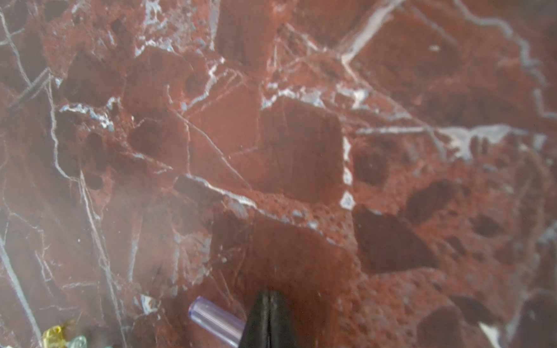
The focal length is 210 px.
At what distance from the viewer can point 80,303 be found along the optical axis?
0.133 metres

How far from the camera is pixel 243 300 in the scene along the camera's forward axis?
10.2 centimetres

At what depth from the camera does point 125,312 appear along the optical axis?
122 mm

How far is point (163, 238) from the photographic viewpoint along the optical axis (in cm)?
11.6

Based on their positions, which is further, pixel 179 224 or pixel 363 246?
pixel 179 224

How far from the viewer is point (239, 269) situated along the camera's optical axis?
0.337 ft

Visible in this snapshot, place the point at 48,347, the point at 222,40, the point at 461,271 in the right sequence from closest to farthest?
the point at 461,271, the point at 222,40, the point at 48,347

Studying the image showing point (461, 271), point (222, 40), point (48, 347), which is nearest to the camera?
point (461, 271)

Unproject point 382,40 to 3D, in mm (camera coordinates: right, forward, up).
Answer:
(42, 89, 50)

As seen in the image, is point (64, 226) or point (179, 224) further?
point (64, 226)

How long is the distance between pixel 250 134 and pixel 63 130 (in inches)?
5.59

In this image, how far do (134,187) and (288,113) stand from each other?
0.099 meters

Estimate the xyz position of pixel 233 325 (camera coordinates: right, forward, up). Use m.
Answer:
(-0.022, 0.101, -0.067)

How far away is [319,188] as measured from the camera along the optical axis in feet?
0.309

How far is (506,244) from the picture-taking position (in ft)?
0.251

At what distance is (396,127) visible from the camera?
87mm

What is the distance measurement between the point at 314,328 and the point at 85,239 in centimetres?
14.9

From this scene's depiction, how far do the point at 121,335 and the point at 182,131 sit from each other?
0.119 meters

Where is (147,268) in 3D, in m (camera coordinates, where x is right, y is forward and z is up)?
(-0.075, 0.118, -0.050)

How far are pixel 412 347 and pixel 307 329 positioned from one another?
0.039m

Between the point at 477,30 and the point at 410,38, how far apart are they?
2.1cm

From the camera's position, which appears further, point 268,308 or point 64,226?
point 64,226

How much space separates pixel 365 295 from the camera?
0.088 metres
